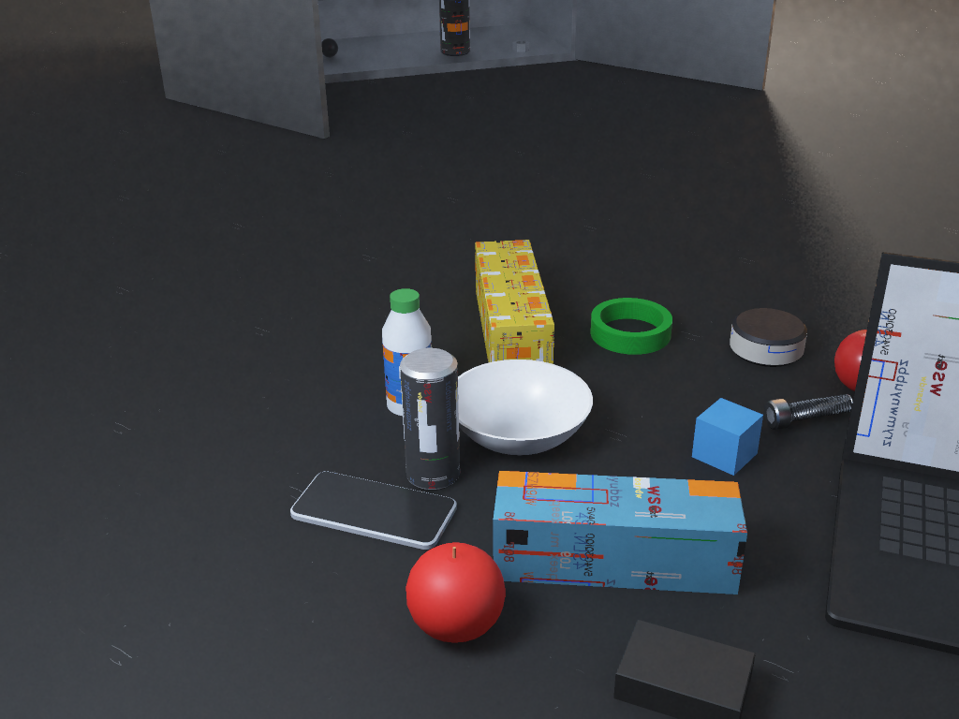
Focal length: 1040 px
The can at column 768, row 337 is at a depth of 118.9 cm.
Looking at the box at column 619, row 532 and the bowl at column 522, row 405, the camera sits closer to the box.
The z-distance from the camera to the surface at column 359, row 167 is 175.9 cm.
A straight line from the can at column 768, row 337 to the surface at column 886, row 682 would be 47.1 cm long.
